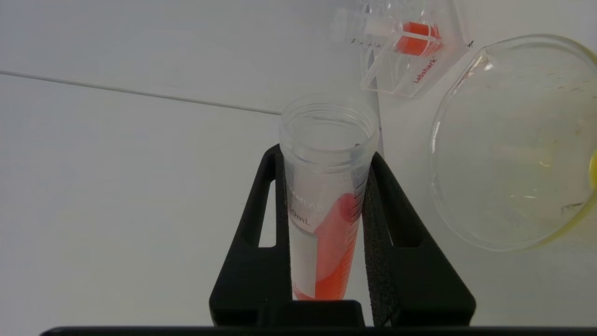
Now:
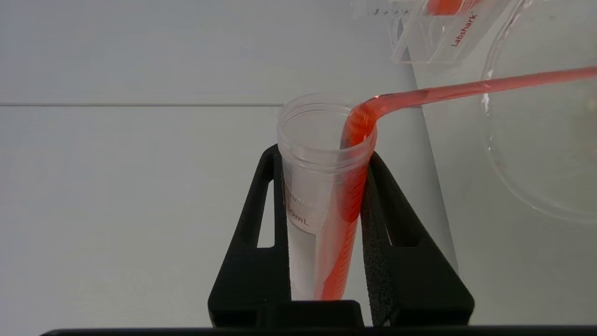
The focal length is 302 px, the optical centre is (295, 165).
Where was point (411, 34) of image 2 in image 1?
[380, 66]
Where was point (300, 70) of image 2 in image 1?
[274, 79]
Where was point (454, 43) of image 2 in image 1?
[415, 80]
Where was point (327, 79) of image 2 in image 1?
[298, 92]
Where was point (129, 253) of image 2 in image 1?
[72, 240]
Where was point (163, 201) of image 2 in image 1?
[117, 190]
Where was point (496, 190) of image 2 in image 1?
[435, 214]
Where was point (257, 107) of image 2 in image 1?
[227, 108]
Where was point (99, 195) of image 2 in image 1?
[46, 175]
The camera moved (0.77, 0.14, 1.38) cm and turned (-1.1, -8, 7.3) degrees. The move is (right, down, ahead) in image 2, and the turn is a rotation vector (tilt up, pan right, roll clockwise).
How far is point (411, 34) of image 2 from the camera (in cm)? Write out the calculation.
Match in image 1: (380, 66)
Lens distortion: small
With the camera's turn undone = (380, 66) rotated by (1.1, 8, -7.3) degrees = (414, 41)
Disparity in y = 41 - 34 = 7 px, too small to triangulate
Depth by eye ~ 29.0 cm
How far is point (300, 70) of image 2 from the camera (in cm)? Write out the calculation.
Match in image 1: (274, 79)
Lens distortion: small
With the camera's turn undone = (274, 79) rotated by (1.1, 8, -7.3) degrees = (305, 74)
Disparity in x = 305 - 300 = 5 px, too small to triangulate
Depth by eye ~ 44.4 cm
